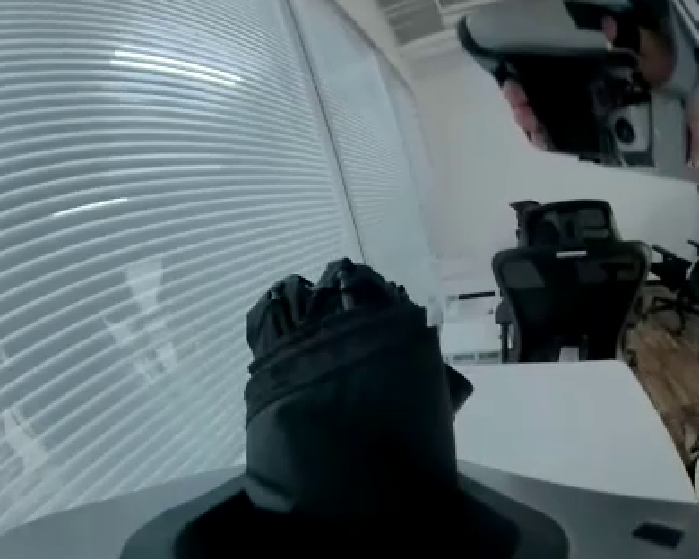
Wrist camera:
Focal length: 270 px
**what depth is the spot at (260, 131) at**
~594 mm

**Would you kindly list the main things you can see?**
I can see horizontal blinds, a dark folded fabric bundle, a white table, black office chairs and a reflective surface showing a camera.

**Depth-wise, the table at (565, 421) or the spot at (526, 369): which comes first?**
the table at (565, 421)

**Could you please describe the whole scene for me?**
This looks like an office with pale walls, a wooden-looking floor and glass with horizontal blinds along the left side. A dark, folded fabric item fills the lower middle of the view, with a white table and black office chairs beyond it. At the upper right, a mirror-like surface shows a camera and part of a hand.

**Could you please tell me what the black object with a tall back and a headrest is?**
It is an office chair.

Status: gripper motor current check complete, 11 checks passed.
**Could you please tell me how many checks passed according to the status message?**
The status message says that 11 checks passed.

